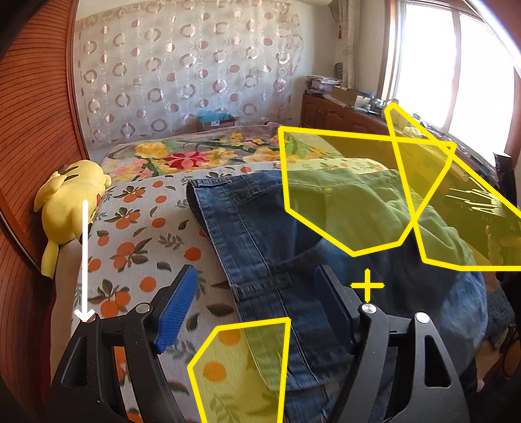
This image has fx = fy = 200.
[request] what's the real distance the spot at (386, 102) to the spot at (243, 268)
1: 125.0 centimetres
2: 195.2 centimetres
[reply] 2: 195.2 centimetres
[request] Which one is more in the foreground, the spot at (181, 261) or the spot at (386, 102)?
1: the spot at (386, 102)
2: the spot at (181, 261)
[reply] 2: the spot at (181, 261)
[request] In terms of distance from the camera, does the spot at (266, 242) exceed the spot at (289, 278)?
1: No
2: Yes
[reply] 2: Yes
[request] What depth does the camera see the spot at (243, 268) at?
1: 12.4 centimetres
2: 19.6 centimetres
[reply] 2: 19.6 centimetres
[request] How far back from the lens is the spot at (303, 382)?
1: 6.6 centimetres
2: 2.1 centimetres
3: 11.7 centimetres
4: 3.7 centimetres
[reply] 3: 11.7 centimetres
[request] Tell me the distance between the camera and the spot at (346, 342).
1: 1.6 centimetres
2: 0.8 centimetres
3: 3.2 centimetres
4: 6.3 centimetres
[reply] 4: 6.3 centimetres
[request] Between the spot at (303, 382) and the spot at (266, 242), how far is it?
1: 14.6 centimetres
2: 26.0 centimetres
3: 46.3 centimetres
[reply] 1: 14.6 centimetres
